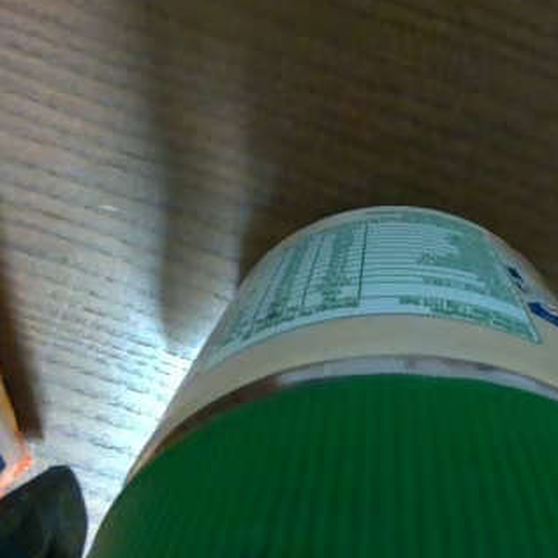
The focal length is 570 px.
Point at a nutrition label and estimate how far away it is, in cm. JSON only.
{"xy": [405, 261], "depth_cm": 8.3}
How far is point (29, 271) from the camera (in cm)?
11.6
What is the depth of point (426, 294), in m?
0.07
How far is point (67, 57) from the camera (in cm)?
10.0
